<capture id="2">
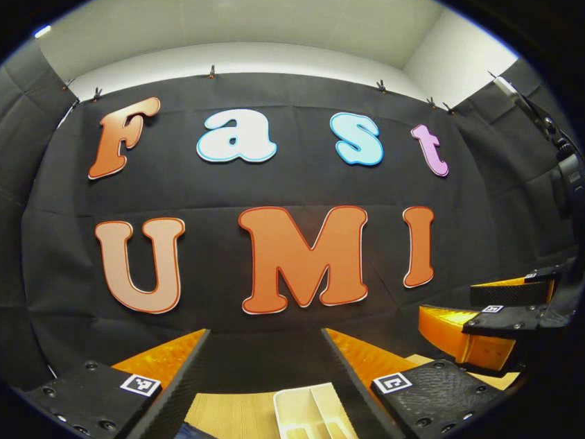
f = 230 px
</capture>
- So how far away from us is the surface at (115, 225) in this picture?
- About 50.1 centimetres
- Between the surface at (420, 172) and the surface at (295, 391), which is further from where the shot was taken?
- The surface at (420, 172)
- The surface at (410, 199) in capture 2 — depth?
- About 72.3 centimetres
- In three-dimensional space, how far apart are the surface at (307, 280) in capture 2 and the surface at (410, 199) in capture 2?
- About 49.4 centimetres
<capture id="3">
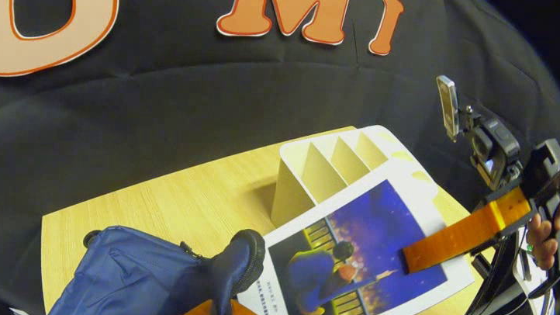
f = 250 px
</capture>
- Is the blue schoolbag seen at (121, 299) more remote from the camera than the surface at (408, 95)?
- No
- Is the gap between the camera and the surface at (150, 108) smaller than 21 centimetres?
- No
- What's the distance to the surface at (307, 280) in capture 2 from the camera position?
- About 57.2 centimetres
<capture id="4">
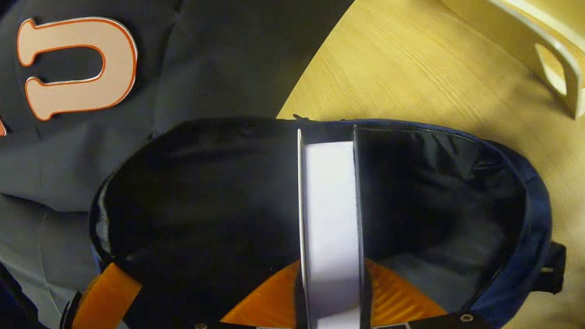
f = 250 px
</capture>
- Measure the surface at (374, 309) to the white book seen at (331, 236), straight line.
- About 5.0 centimetres
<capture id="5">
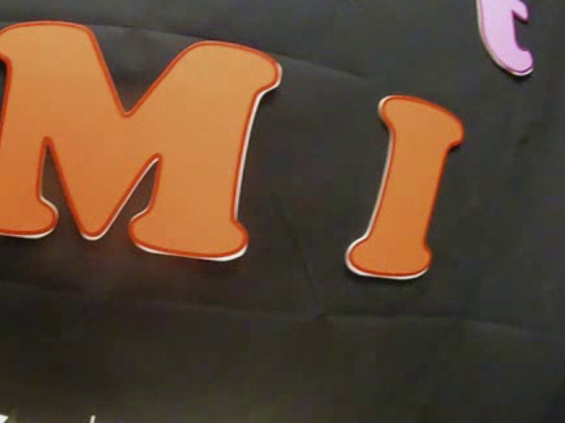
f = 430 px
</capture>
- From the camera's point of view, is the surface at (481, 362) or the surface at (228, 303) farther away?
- The surface at (481, 362)
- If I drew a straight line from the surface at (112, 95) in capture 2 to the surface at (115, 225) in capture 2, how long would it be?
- About 73.4 centimetres
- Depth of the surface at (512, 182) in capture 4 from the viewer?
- About 15.0 centimetres
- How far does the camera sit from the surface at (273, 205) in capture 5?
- About 52.2 centimetres
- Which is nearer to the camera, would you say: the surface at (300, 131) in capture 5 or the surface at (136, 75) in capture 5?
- The surface at (136, 75) in capture 5
